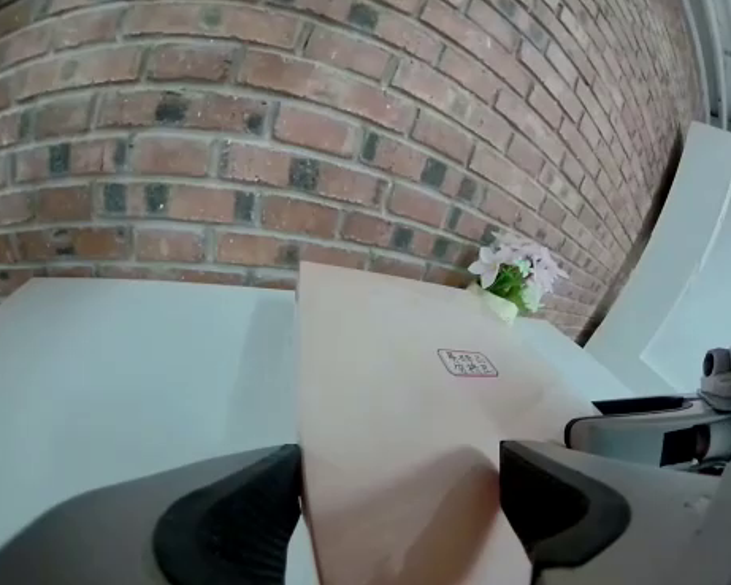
Operator: From this vantage point, how far off is the folder at column 411, row 405 (cm)? Leave out the unit.
Robot: 10.5
Operator: So how far away from us is the spot at pixel column 449, row 187 in this picture (cm)? Leave out the unit.
Robot: 38.5
Operator: Is the distance from the camera to the spot at pixel column 419, row 273 greater than the distance to the spot at pixel column 417, row 384?
Robot: yes
Operator: Estimate the distance that separates the folder at column 411, row 405 and the spot at pixel column 487, row 290. I need it in cm. Leave out the unit.
Robot: 35.7
